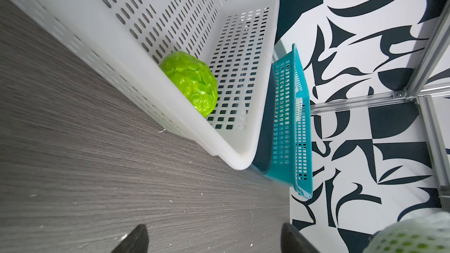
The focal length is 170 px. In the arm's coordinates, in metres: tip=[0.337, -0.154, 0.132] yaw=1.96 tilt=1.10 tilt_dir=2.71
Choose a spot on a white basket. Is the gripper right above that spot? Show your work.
White basket: at (227, 152)
Spot straight below the gripper: (112, 209)
Offset right in the picture ≈ 0.032 m
Offset up in the picture ≈ 0.046 m
Picture right, in the arm's axes = (cos(yaw), sin(yaw)) = (cos(1.96), sin(1.96)) = (-0.379, 0.925)
Picture up, in the arm's axes = (-sin(yaw), cos(yaw)) = (-0.925, -0.379)
Move = offset right × picture right + offset up × picture up = 0.032 × (-0.379, 0.925) + 0.046 × (-0.925, -0.379) = (-0.055, 0.012) m
Target = tip + move = (0.337, -0.154) + (-0.055, 0.012) = (0.282, -0.142) m
Length of the move = √((-0.055)² + 0.012²) = 0.056 m
Lined up (within 0.02 m)? 0.056 ≥ 0.02, so no
